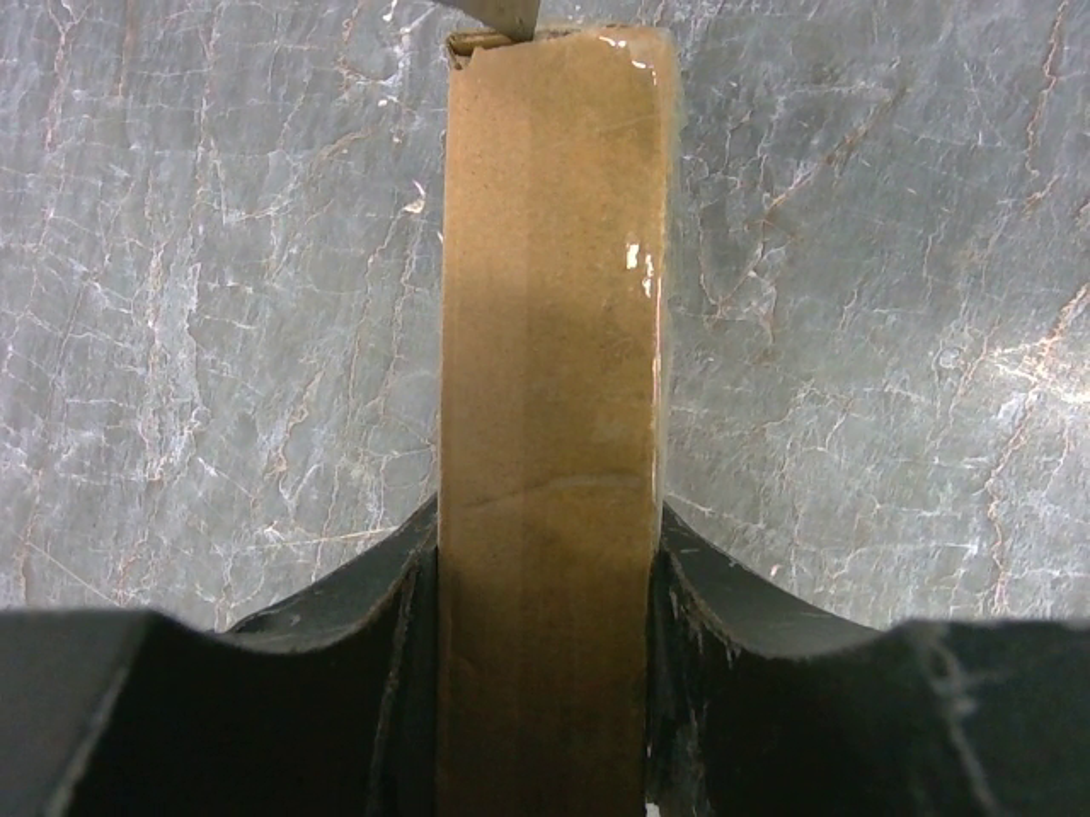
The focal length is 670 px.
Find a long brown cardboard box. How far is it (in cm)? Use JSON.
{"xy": [562, 126], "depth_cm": 9.5}
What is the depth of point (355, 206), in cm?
25.4
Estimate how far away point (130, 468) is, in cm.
29.4
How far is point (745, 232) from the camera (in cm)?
21.2
